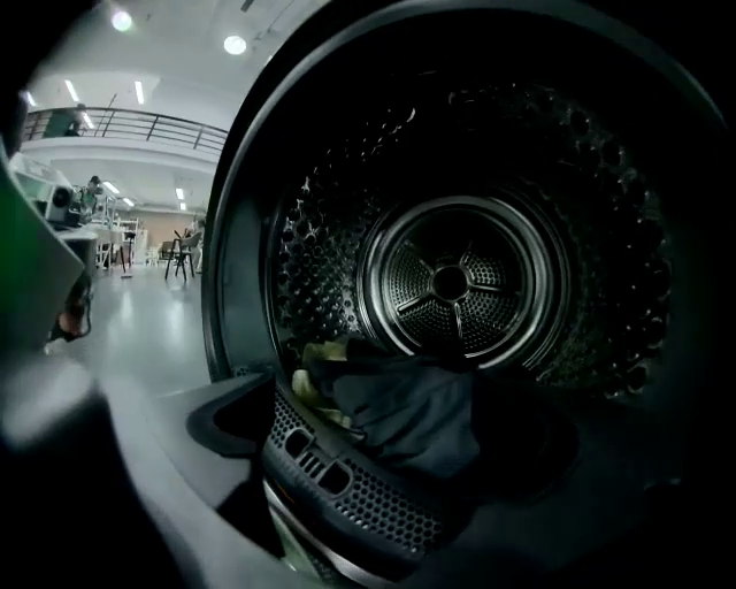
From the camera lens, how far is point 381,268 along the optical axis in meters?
0.566

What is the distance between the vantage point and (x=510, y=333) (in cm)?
35.8

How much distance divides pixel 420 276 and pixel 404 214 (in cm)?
19.6

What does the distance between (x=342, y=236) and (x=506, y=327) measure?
50.9 cm

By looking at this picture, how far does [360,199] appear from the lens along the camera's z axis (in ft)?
1.449

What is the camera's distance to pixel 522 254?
332 mm

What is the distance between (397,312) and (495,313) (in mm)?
287

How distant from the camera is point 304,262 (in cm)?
41.4

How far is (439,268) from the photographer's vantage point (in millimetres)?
468

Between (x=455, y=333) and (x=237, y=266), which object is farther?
(x=455, y=333)

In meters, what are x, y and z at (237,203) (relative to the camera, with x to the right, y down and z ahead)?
(-0.162, -0.110, 0.175)

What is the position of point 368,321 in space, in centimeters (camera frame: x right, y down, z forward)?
(0.7, 10.2, 56.6)

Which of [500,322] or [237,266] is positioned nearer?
[237,266]

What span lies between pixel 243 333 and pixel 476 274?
0.516 meters

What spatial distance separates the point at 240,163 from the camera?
134 mm

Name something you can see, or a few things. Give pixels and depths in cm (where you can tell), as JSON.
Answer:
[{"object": "perforated grille", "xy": [345, 497]}, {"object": "open front-loading machine", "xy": [460, 276], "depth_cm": 43.6}, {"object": "pale cloth", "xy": [334, 350], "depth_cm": 33.8}]

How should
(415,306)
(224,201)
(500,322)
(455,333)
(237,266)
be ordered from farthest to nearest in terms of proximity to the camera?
(415,306) → (455,333) → (500,322) → (237,266) → (224,201)

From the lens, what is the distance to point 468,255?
1.386 feet
